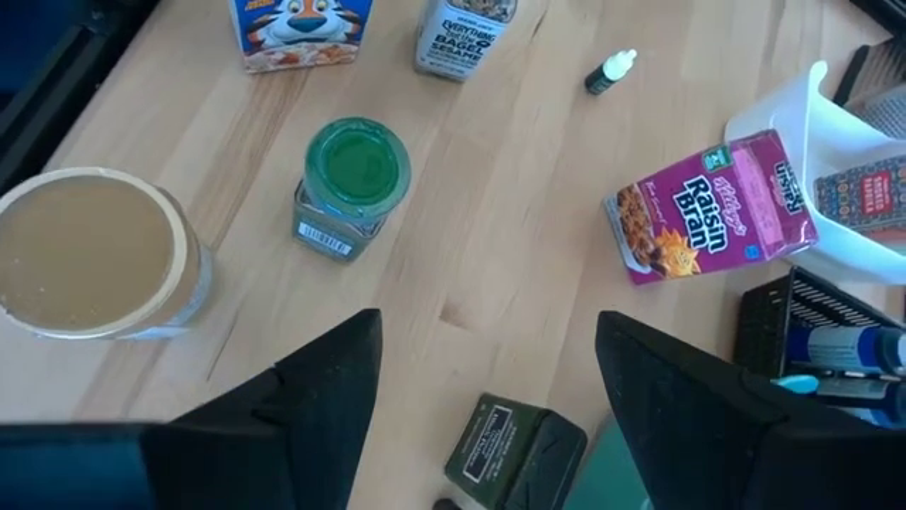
Moving the tan round lid seen at (89,240) the least distance sideways to touch a side border, which border, left or right, would it touch? -> left
In a selfie-style mirrored version of this photo, is the blue cereal box seen at (293,33) on the right side? -> yes
